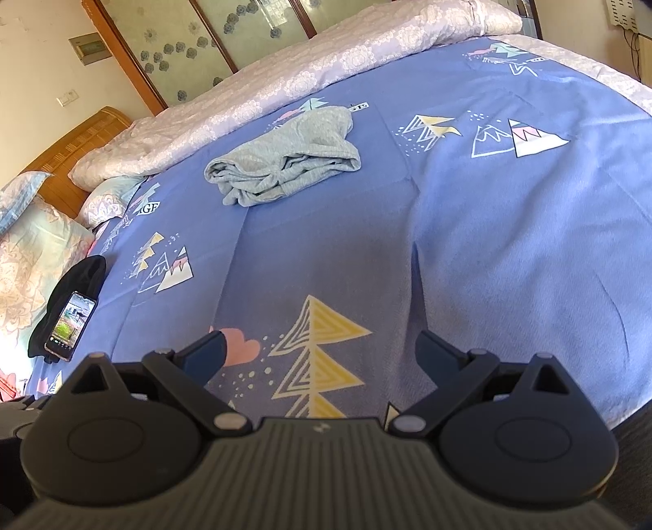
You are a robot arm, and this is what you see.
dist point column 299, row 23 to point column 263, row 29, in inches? It comes to 9.6 inches.
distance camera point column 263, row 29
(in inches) It's about 59.8 inches away.
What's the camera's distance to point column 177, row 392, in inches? It's roughly 2.5 inches from the lens.
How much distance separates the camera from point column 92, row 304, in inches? That's 17.6 inches.
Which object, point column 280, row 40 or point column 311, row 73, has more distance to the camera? It would be point column 280, row 40.
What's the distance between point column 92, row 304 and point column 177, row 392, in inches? approx 22.2 inches
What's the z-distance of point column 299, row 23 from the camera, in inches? Somewhere near 60.3 inches.
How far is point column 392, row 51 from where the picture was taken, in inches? I'd estimate 27.3 inches.
